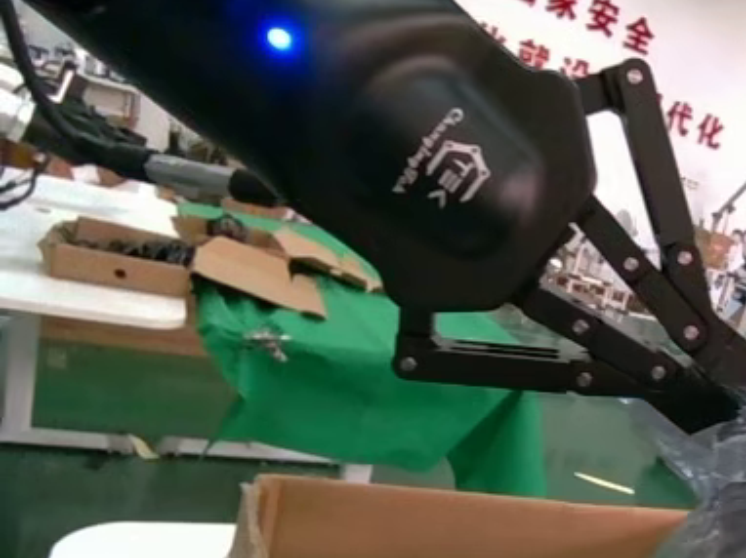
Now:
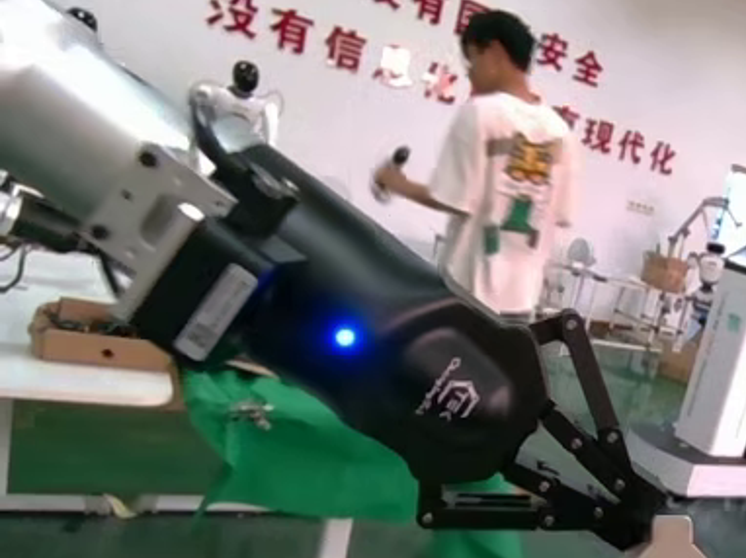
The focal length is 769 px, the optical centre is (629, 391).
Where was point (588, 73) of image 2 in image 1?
[639, 40]
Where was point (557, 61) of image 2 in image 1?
[608, 26]
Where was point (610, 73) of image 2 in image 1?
[661, 41]
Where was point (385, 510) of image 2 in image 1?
[408, 458]
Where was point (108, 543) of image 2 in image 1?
[130, 483]
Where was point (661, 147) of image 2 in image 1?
[709, 120]
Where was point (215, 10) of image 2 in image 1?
out of view
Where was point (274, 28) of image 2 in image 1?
out of view
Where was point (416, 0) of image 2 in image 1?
out of view
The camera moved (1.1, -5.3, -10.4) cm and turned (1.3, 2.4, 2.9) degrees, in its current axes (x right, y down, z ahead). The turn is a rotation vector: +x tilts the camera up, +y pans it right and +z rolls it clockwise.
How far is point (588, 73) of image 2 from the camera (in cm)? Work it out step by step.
Match in image 1: (639, 40)
Lens distortion: small
Without the rotation = (639, 40) rotated by (-1.3, -2.4, -2.9) degrees = (590, 61)
Shift in y = 61 − 73 = -12 px
Pixels from centre = 61 − 391 = -330 px
Depth = (focal length × move down − pixels from centre × move ahead) ÷ shift = (769 × (-5.3) − (-330) × (-10.4)) ÷ (-12) = (-4075.7 − 3432) ÷ (-12) = -7507.7 ÷ (-12) = 625.6 cm
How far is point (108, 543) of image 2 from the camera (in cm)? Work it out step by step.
Match in image 1: (130, 483)
Lens distortion: too large to triangulate
Depth ≈ 206.0 cm
